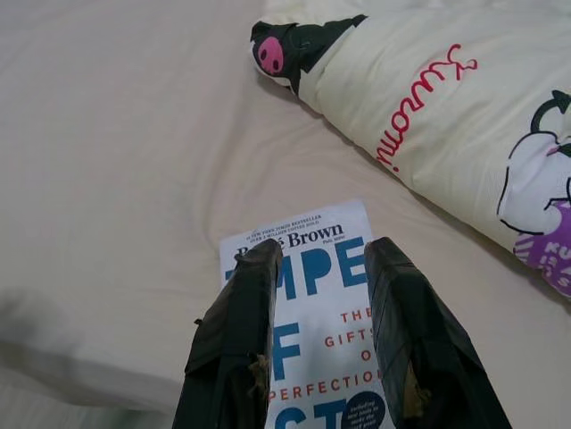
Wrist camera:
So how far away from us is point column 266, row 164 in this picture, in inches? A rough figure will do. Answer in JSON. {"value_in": 16}
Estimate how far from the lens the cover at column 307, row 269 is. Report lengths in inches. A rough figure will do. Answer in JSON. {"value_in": 12}
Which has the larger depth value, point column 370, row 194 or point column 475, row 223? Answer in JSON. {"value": "point column 370, row 194"}
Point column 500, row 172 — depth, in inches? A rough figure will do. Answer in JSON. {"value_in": 11}
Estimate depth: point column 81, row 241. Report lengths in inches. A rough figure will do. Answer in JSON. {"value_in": 15}
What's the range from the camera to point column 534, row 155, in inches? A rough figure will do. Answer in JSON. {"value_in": 11}
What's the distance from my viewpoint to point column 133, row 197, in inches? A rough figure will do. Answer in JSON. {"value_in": 16}
